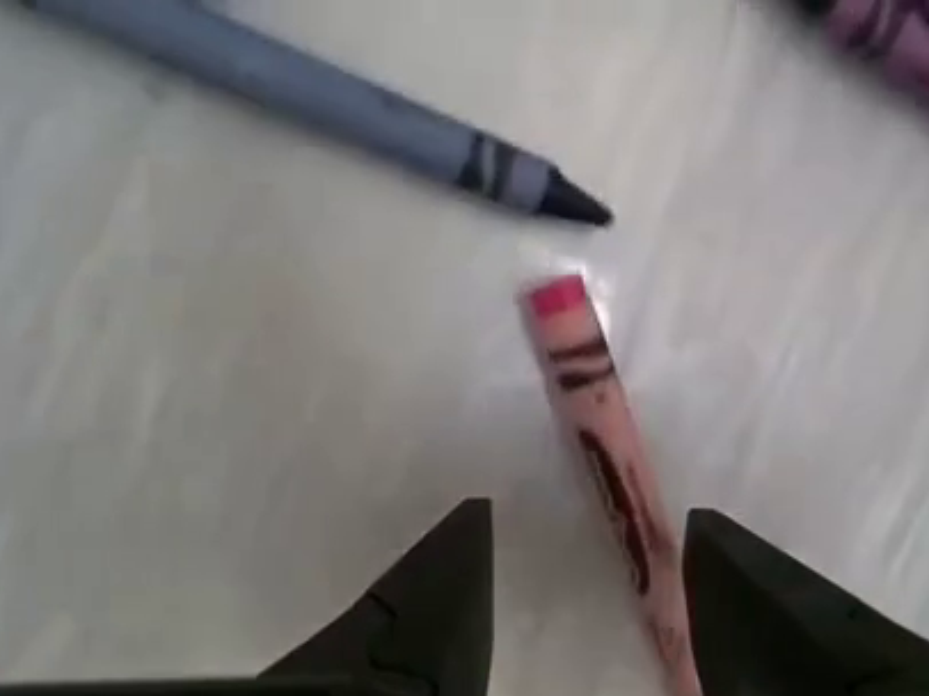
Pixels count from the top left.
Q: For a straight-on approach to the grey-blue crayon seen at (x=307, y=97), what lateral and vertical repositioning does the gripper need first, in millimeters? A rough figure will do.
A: 36 mm to the left and 60 mm up
